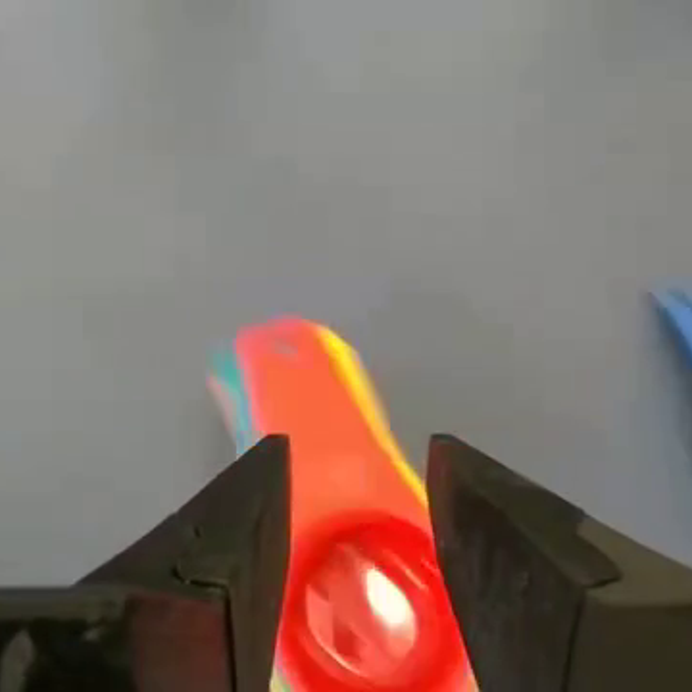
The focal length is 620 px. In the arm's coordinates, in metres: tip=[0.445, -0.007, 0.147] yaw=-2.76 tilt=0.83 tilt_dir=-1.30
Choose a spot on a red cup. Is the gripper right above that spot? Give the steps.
Red cup: pixel (345, 575)
Spot straight below the gripper: (308, 545)
Offset right in the image ≈ 0.012 m
Offset up in the image ≈ -0.008 m
Image right, in the arm's axes = (cos(yaw), sin(yaw)) = (cos(-2.76), sin(-2.76)) = (-0.928, -0.372)
Image up, in the arm's axes = (-sin(yaw), cos(yaw)) = (0.372, -0.928)
Move = offset right × image right + offset up × image up = 0.012 × (-0.928, -0.372) + (-0.008) × (0.372, -0.928) = (-0.014, 0.003) m
Goal = tip + move = (0.445, -0.007) + (-0.014, 0.003) = (0.431, -0.004) m
Distance to move = √((-0.014)² + 0.003²) = 0.014 m
Lined up (within 0.02 m)? 0.014 < 0.02, so yes
